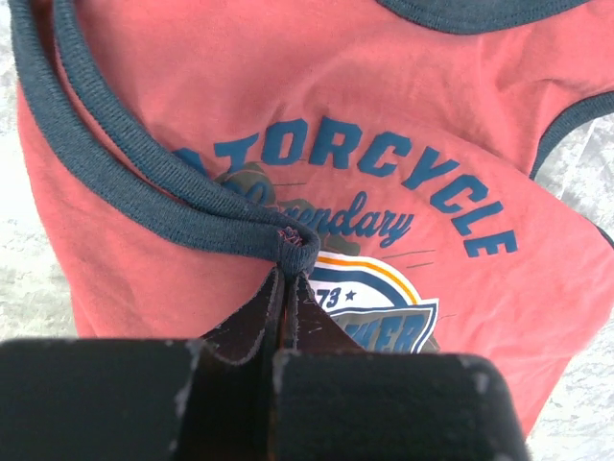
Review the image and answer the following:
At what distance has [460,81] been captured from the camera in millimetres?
174

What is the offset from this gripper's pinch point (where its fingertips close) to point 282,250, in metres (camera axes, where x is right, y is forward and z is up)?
(-0.004, 0.012, 0.010)

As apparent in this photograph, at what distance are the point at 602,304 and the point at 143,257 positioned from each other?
28.4 centimetres

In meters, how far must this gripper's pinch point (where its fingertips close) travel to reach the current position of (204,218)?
0.042

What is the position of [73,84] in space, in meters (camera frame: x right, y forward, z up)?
(-0.078, 0.125, 0.050)

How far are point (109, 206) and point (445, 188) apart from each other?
0.153 m

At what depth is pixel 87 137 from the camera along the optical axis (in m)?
0.130

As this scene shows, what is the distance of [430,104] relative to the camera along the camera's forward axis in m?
0.175

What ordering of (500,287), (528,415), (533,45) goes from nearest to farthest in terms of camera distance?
(533,45), (500,287), (528,415)

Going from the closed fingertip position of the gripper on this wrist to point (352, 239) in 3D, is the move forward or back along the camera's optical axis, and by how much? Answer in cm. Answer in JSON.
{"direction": "forward", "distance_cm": 5.0}

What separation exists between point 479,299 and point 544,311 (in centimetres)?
5.1

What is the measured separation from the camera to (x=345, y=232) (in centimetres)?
19.6

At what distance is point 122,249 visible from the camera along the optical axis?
0.154 meters

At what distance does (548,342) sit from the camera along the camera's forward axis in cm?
27.3

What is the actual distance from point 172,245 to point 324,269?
79 millimetres

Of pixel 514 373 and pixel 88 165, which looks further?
pixel 514 373

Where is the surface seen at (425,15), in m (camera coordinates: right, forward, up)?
(0.052, 0.160, 0.093)

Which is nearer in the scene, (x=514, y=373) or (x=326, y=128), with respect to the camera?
(x=326, y=128)

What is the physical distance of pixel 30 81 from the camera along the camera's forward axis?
123mm

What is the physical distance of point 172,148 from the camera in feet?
0.470

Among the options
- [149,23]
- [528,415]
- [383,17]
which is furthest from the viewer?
[528,415]

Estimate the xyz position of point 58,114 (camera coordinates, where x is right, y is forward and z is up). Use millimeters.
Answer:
(-84, 126, 40)

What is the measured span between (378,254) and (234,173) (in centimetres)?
9.4

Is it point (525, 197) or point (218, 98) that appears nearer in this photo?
point (218, 98)

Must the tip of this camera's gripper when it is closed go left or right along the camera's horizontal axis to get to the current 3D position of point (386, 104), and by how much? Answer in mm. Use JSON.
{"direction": "right", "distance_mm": 42}

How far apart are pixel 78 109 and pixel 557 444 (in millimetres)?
497

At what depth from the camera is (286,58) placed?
0.476 ft
